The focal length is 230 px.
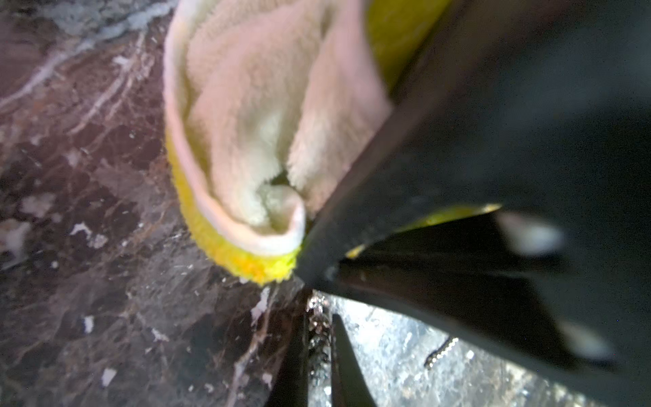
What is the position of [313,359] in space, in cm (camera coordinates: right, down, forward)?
(-0.3, 6.6, 9.9)

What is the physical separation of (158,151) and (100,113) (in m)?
0.025

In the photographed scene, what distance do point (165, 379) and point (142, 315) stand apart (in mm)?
26

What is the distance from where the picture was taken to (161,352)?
3.56 inches

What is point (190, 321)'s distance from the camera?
9.2 cm

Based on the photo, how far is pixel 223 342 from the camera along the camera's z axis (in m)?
0.094

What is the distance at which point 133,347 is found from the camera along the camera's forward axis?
8.9 cm

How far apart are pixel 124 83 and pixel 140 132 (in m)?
0.019

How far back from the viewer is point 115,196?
8.9 cm

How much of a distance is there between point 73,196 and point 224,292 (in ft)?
0.219

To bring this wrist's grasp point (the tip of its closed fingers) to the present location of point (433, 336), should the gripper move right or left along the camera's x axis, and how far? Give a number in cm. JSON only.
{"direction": "right", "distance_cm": 5.4}

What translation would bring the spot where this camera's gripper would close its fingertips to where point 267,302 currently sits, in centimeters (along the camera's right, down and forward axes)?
(-2.2, -0.9, 0.2)

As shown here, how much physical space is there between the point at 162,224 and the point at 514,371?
0.176 m

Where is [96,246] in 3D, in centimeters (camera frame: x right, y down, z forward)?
(-8.6, 1.8, 8.8)

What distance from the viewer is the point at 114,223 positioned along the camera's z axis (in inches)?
3.50

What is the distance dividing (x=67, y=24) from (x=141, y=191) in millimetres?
66

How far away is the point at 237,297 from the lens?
0.312ft

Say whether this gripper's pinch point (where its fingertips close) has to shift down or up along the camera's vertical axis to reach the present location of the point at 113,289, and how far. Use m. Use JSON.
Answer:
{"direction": "up", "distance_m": 0.017}

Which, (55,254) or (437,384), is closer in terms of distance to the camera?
(55,254)

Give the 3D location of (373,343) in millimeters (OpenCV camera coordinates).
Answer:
(24, 62, 103)

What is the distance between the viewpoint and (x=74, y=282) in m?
0.086

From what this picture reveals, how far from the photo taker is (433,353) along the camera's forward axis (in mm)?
108

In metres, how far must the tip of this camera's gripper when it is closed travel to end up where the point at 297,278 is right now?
0.020

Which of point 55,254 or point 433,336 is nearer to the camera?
point 55,254
